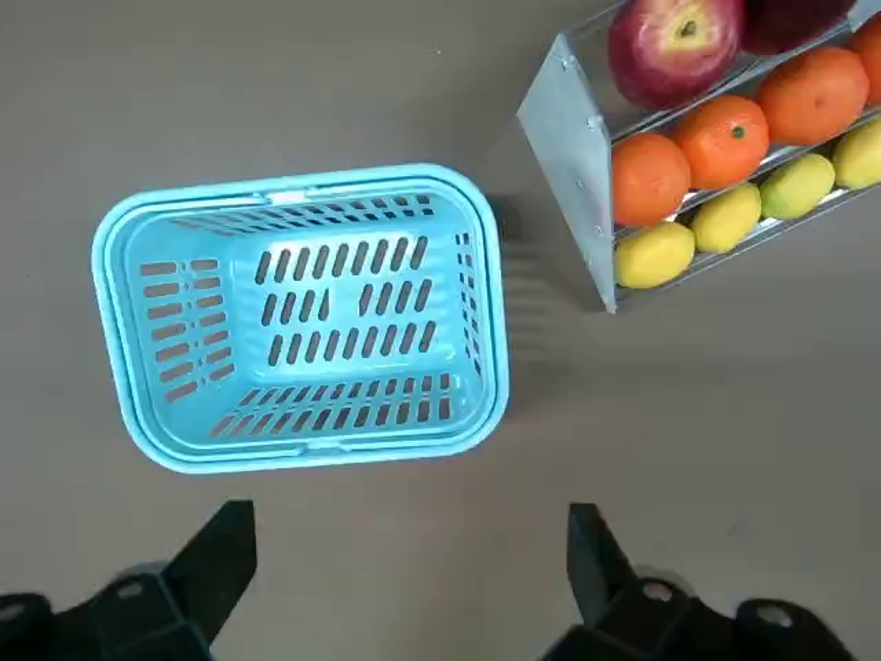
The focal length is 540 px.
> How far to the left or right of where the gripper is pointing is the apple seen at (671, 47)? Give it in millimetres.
141 to the right
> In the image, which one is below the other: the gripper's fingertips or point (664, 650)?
point (664, 650)
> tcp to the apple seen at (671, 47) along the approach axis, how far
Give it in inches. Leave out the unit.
7.4
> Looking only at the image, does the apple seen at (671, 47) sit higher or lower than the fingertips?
higher
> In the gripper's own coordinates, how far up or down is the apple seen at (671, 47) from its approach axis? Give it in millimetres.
202 up
